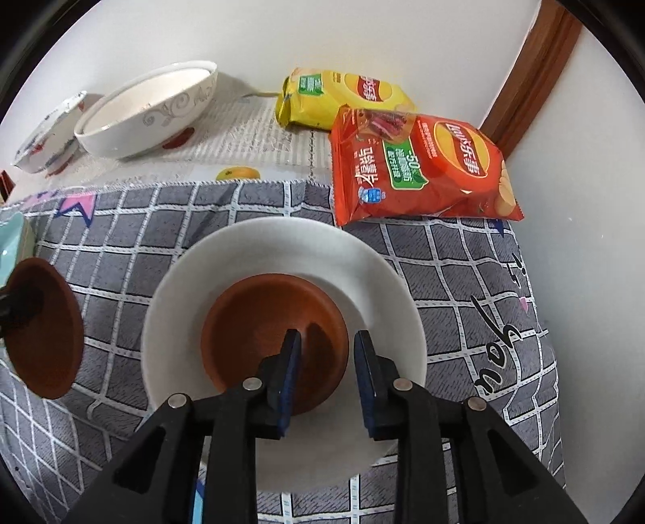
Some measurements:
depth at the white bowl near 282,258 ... 12.6 cm
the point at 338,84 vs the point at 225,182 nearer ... the point at 225,182
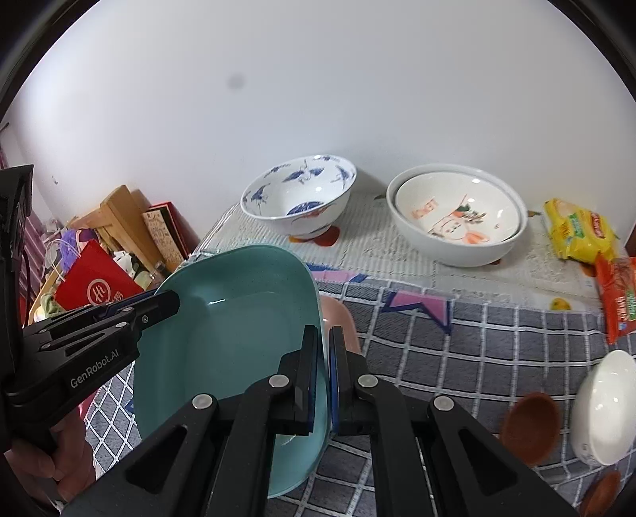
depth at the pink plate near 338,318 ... 21.6 cm
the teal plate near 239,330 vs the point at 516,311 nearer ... the teal plate near 239,330
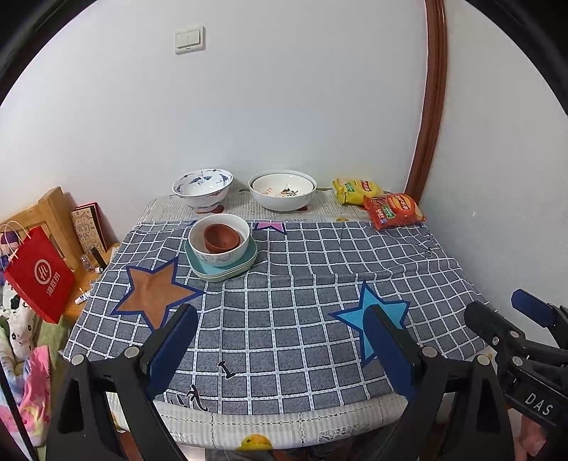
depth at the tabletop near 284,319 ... 35.9 cm
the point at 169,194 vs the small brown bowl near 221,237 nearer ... the small brown bowl near 221,237
